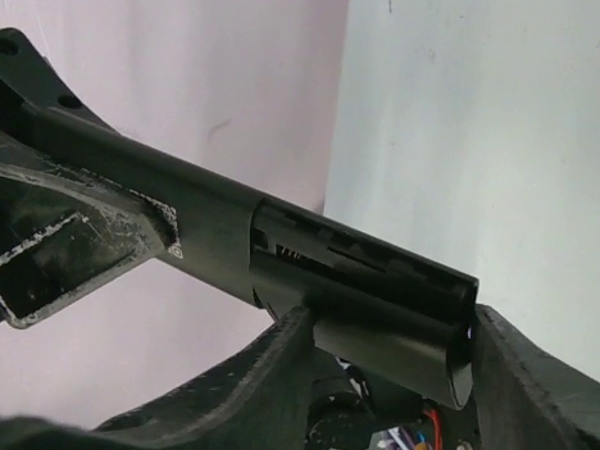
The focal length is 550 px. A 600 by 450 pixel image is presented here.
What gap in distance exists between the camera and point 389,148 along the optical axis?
0.54m

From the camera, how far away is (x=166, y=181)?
166mm

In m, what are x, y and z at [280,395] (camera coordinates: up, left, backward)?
(-0.031, 0.003, -0.102)

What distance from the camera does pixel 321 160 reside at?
0.74 metres

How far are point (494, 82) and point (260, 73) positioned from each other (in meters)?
0.34

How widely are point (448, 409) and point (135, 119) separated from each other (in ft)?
1.46

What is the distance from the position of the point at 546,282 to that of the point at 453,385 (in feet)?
0.83

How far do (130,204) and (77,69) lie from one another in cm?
48.6

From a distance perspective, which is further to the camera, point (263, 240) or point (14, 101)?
point (14, 101)

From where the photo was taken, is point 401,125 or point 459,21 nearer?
point 459,21

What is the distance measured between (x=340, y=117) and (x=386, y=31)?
12.5 cm

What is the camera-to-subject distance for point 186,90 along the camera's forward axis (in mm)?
647

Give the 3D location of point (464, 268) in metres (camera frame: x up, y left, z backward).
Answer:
(-0.035, -0.135, -0.436)

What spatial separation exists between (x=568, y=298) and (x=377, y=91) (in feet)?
0.98

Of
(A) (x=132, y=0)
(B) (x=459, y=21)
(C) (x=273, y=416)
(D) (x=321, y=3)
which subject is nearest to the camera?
(C) (x=273, y=416)

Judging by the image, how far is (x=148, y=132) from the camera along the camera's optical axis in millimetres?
648

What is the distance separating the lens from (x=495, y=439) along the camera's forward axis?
0.10m

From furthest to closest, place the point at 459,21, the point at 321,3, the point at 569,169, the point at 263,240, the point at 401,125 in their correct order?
the point at 321,3
the point at 401,125
the point at 459,21
the point at 569,169
the point at 263,240

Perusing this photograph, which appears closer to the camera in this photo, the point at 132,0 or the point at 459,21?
the point at 459,21

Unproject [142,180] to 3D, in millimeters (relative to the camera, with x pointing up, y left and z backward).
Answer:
(13, 44, -171)

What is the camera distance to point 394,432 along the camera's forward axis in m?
0.55

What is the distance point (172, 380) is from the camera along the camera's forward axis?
0.78 metres

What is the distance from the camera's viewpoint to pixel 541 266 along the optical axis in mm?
358
